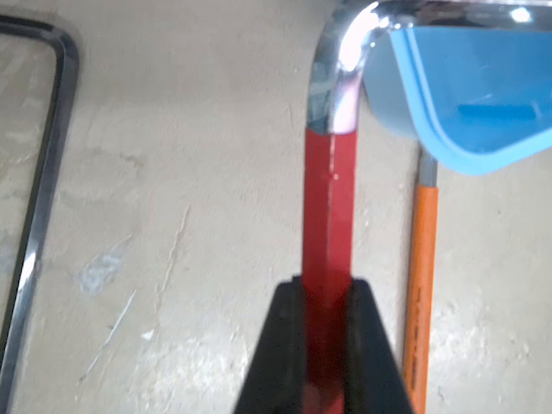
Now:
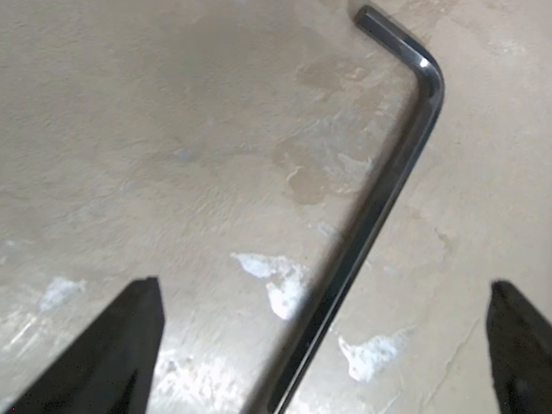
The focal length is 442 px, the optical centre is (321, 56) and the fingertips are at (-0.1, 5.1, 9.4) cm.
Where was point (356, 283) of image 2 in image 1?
[55, 225]
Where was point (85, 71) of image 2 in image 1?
out of view
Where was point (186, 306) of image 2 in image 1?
out of view
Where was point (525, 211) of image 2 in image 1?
[204, 107]
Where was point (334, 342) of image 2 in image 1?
[58, 275]
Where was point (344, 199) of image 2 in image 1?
[25, 165]
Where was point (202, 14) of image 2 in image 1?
out of view
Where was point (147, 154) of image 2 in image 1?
out of view
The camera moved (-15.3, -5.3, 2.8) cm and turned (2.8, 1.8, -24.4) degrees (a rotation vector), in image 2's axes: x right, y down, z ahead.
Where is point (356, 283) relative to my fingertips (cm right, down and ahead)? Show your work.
Match in image 1: (55, 225)
Lens distortion: small
Corrected for the turn = (55, 225) rotated by (-2.8, -1.8, 24.4) degrees = (-21, 120)
Parallax in x = -21 - 356 = -377 px
Pixels from centre = -21 - 321 = -342 px
Depth = (focal length * move right - pixels from centre * move ahead) / parallax = (442 * (-15.3) - (-342) * 2.8) / (-377) = (-6762.6 - (-957.6)) / (-377) = -5805 / (-377) = 15.4 cm
Right of the camera ≈ 1.2 cm
Down from the camera ≈ 7.4 cm
From the fingertips = (right, down, depth) - fingertips = (1.2, 7.4, 15.4) - (-0.1, 5.1, 9.4) = (1.3, 2.3, 6.0) cm
Would closing now pinch that exact spot? no
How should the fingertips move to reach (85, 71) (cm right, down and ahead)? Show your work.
Match in image 1: out of view, so can't triangulate
Depth ≈ 14.0 cm
Right of the camera = (x - centre x) * depth / focal length = (85 - 321) * 14.0 / 442 = -7.5 cm
Down from the camera = (y - centre y) * depth / focal length = (71 - 56) * 14.0 / 442 = 0.5 cm
From the fingertips = (right, down, depth) - fingertips = (-7.5, 0.5, 14.0) - (-0.1, 5.1, 9.4) = (-7.4, -4.6, 4.6) cm
Would closing now pinch that exact spot? no
